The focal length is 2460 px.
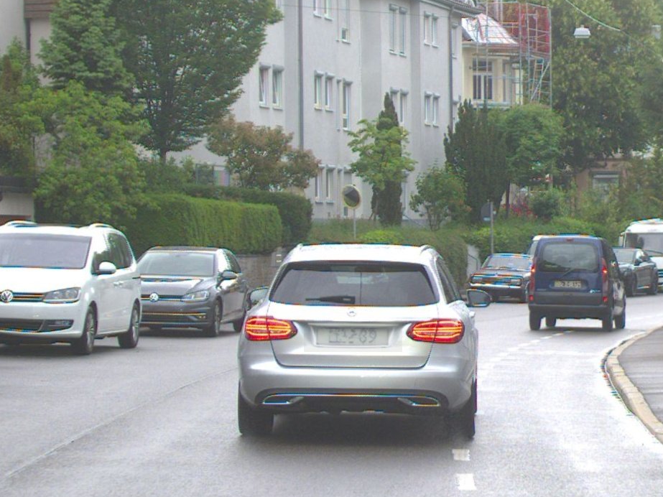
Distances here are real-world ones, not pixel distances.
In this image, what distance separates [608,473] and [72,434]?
4497 mm

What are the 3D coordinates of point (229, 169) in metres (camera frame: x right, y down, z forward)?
(-2.81, -2.17, 67.80)

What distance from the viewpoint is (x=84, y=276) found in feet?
102

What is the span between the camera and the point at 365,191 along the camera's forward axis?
70.1m

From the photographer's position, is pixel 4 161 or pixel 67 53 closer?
pixel 4 161

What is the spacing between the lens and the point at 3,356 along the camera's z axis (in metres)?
27.6

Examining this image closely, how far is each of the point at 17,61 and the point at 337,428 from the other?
3833 cm

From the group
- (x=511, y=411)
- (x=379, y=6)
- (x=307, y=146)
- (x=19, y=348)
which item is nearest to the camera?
(x=511, y=411)

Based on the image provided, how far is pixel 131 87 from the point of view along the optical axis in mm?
55270

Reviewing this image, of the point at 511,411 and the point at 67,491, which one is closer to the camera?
the point at 67,491

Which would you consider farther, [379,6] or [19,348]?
[379,6]

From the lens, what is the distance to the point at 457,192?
78285 millimetres

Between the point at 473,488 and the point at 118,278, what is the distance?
17.9 metres

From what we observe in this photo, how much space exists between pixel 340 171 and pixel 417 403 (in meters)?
58.3

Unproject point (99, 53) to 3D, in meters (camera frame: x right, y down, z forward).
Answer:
(-5.14, -4.30, 54.91)

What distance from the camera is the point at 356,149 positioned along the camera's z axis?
76.6m

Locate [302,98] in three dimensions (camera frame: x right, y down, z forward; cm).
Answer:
(-86, -442, 7282)

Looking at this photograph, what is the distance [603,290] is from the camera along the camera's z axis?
4642 cm

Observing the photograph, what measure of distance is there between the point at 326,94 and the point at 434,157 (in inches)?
148

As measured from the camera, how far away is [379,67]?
262ft

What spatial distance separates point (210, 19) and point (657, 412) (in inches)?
1421

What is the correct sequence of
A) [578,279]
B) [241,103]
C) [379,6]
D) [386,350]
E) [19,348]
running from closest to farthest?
[386,350]
[19,348]
[578,279]
[241,103]
[379,6]

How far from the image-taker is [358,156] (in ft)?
252
